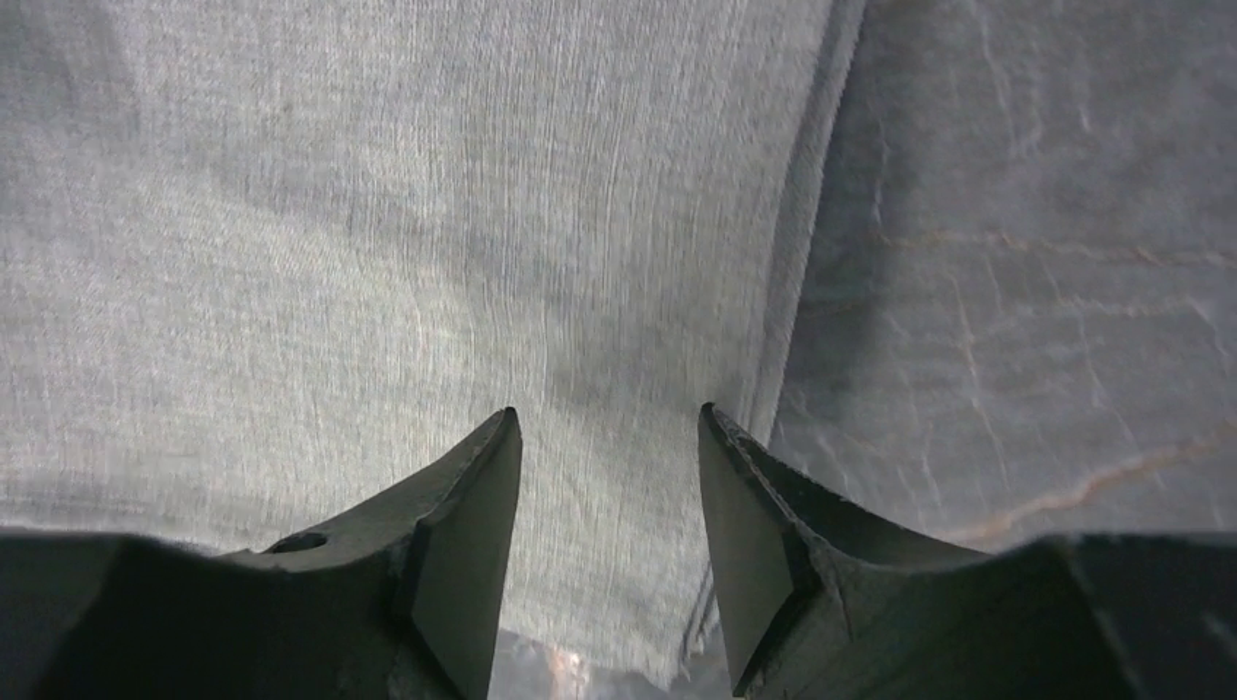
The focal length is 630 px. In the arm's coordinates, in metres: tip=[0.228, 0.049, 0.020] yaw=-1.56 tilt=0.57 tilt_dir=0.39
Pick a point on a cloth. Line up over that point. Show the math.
Cloth: at (384, 218)
Where the gripper would land: (624, 394)
Gap right in the image ≈ -0.063 m
Gap up in the image ≈ 0.044 m
Image right, in the arm's axes = (cos(yaw), sin(yaw)) = (cos(-1.56), sin(-1.56)) = (0.011, -1.000)
Image up, in the arm's axes = (-sin(yaw), cos(yaw)) = (1.000, 0.011)
Move = gap right × image right + gap up × image up = -0.063 × (0.011, -1.000) + 0.044 × (1.000, 0.011) = (0.043, 0.063) m
New position = tip + move = (0.228, 0.049) + (0.043, 0.063) = (0.271, 0.112) m
Distance to move = √(0.043² + 0.063²) = 0.076 m
Lined up before the move (within 0.02 m)? 0.076 ≥ 0.02, so no
